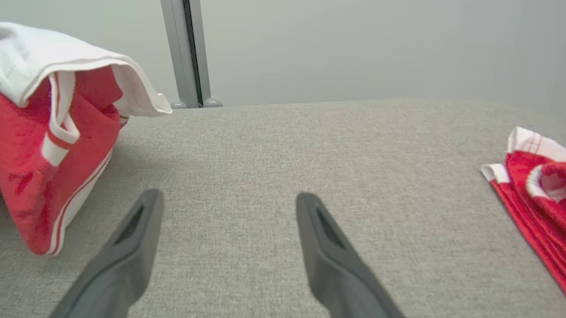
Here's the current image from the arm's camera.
| the spot at (211,177) range from camera | 0.255 meters |
| more remote of the garment at pixel (21,116) and the spot at (354,314) | the garment at pixel (21,116) |
| distance between the garment at pixel (21,116) and the spot at (16,256) | 0.097 meters |
| the spot at (189,304) camera distance | 0.166 meters |
| range to the spot at (38,211) | 0.150 meters |
